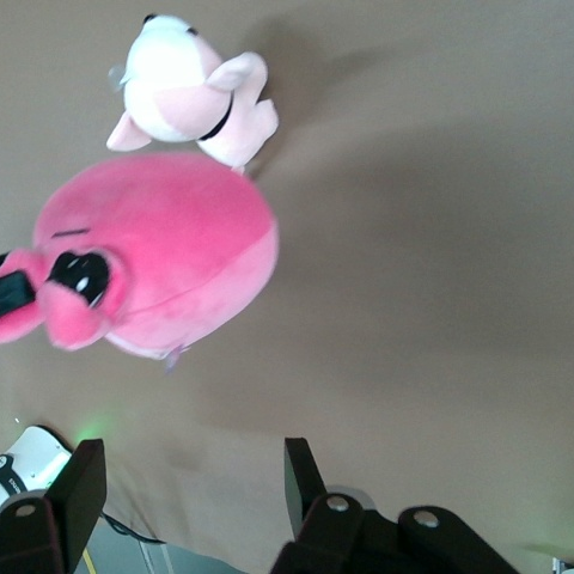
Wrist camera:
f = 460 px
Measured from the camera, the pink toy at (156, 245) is 0.29m away.
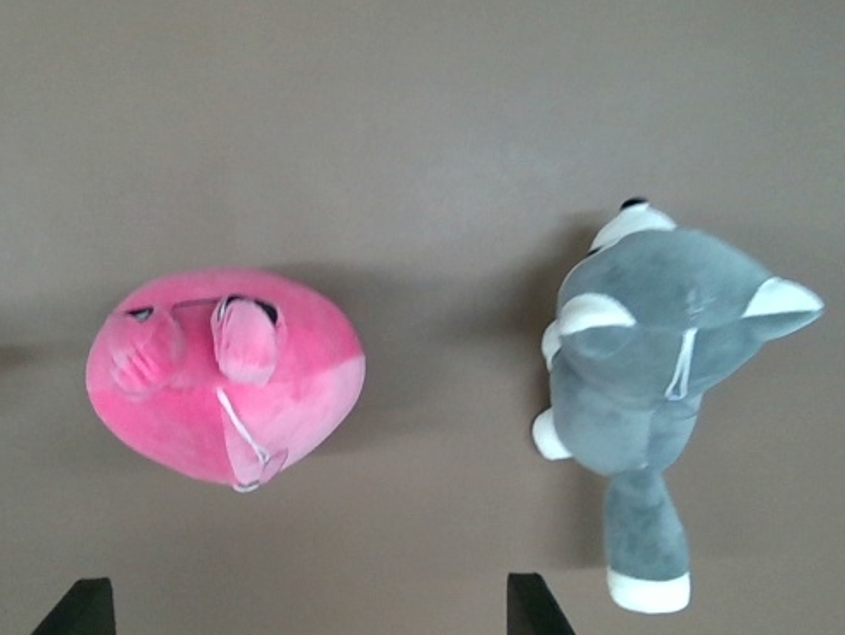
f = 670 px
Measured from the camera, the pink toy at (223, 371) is 0.37m away.
